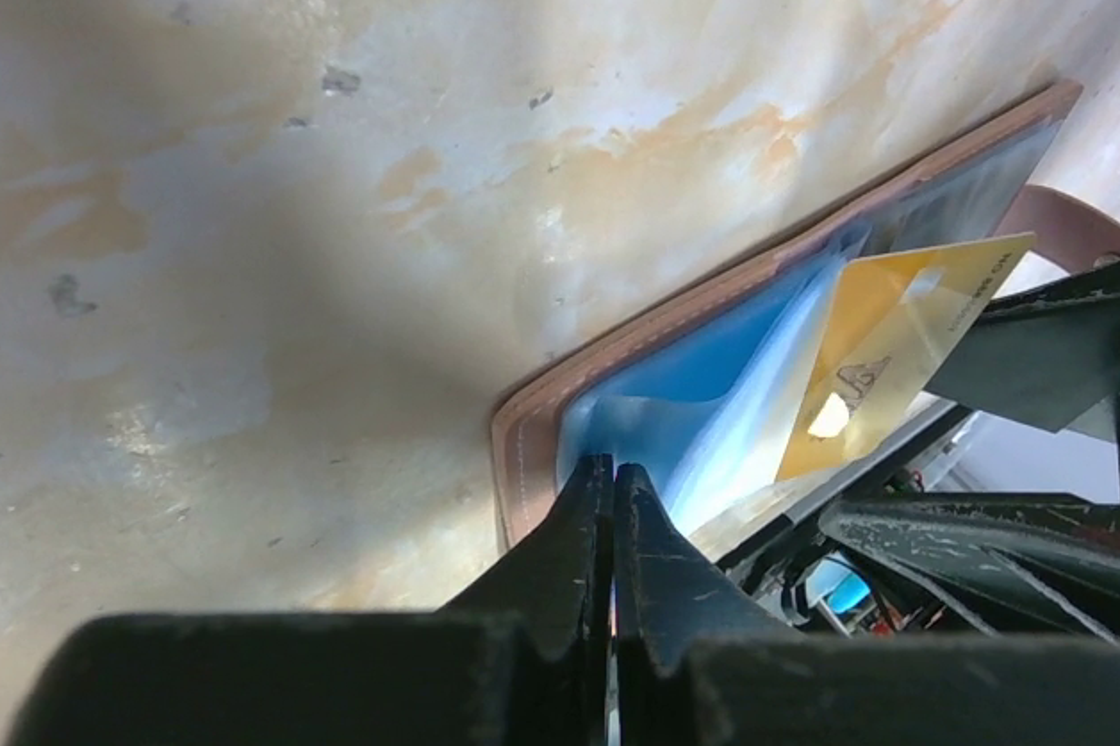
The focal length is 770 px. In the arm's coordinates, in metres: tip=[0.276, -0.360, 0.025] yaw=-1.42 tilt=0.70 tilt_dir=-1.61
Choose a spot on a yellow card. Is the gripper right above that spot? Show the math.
Yellow card: at (915, 293)
Where the gripper would land: (580, 448)
Error right in the image ≈ 0.075 m
Error up in the image ≈ 0.010 m
Image right, in the arm's axes = (cos(yaw), sin(yaw)) = (cos(-1.42), sin(-1.42)) = (0.150, -0.989)
Image up, in the arm's axes = (-sin(yaw), cos(yaw)) = (0.989, 0.150)
Move = error right × image right + error up × image up = 0.075 × (0.150, -0.989) + 0.010 × (0.989, 0.150) = (0.021, -0.073) m
Target = tip + move = (0.276, -0.360) + (0.021, -0.073) = (0.297, -0.433) m
Distance to move = √(0.021² + (-0.073)²) = 0.076 m
Lined up (within 0.02 m)? 0.076 ≥ 0.02, so no
